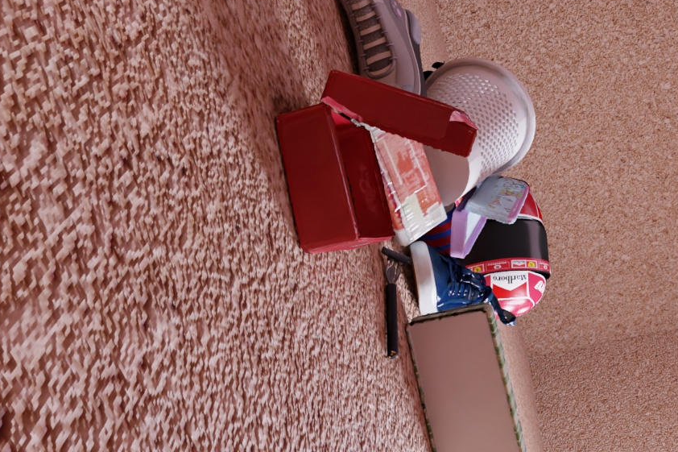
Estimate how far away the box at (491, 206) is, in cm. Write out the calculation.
Endpoints: (449, 252), (528, 185)
Actual span ≈ 15.9 cm
Apparent span = √((528 - 449)² + (252 - 185)²) = 104 px
Focal length ≈ 740 px
Depth = focal length · actual span / apparent span = 740 · 15.9 / 104 = 113.1 cm
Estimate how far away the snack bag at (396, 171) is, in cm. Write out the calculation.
Endpoints: (355, 117), (403, 245)
Actual span ≈ 17.2 cm
Apparent span = √((403 - 355)² + (245 - 117)²) = 137 px
Depth = focal length · actual span / apparent span = 740 · 17.2 / 137 = 92.9 cm
